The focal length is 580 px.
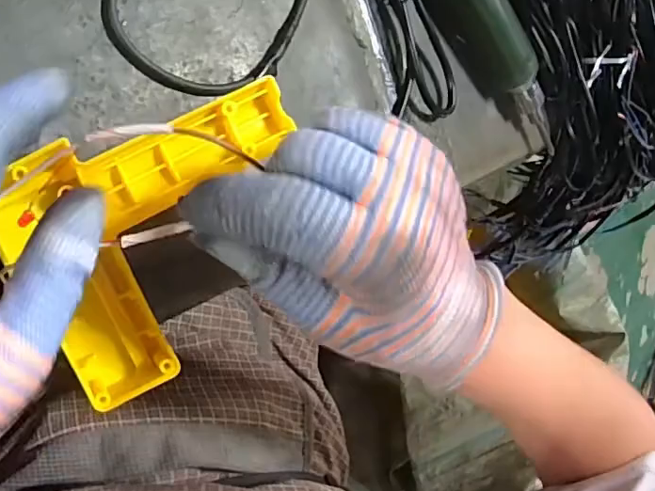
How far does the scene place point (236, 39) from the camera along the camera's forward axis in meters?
0.287

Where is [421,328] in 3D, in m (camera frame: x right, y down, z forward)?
(0.035, 0.030, 0.207)

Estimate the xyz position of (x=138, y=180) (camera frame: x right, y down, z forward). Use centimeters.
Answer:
(-8.3, -2.9, 24.3)

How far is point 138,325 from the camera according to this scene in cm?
25.2

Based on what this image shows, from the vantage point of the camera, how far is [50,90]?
15.0cm

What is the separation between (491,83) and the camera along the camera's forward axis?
0.405 meters

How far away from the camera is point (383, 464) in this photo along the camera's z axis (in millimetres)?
769

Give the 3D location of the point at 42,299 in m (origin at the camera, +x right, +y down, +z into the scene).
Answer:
(-0.081, 0.017, 0.153)

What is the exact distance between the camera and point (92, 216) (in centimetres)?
16.9

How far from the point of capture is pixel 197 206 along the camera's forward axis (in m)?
0.197

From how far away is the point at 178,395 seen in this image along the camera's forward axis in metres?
0.348

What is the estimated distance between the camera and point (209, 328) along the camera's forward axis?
0.428 metres
